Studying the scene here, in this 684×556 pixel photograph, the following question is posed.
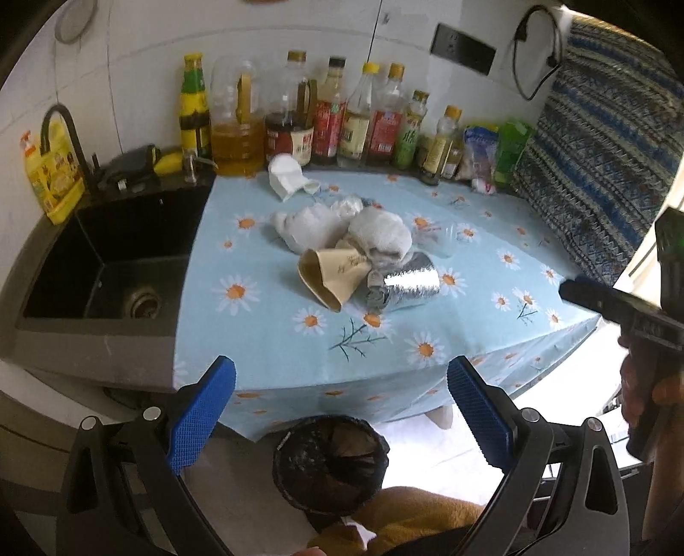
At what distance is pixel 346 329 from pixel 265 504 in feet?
3.142

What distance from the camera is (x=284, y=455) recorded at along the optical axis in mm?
486

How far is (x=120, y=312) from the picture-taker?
45.2 cm

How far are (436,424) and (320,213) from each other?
113.6 centimetres

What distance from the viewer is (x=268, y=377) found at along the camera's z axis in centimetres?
26.0

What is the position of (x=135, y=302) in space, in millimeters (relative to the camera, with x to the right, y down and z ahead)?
(-489, 38, 480)

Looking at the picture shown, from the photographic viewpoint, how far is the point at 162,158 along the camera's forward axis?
18.11 inches

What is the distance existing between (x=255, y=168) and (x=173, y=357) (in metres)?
0.407

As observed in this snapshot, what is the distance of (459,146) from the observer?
0.576m

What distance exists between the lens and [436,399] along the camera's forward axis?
20.39 inches

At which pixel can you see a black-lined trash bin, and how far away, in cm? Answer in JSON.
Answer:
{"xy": [329, 464], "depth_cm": 58.5}

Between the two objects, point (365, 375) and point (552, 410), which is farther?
point (552, 410)

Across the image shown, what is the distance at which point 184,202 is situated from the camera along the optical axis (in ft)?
1.514

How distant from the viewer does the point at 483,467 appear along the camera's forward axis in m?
0.931

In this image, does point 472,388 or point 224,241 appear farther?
point 224,241

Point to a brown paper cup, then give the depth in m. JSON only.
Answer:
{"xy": [331, 278], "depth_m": 0.313}

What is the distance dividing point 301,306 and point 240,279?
91 mm

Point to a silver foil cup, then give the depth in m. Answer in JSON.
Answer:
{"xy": [406, 285], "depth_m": 0.307}

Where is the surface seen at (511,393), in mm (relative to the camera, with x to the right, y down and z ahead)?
(548, 351, 682)

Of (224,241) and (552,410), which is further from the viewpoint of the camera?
(552,410)
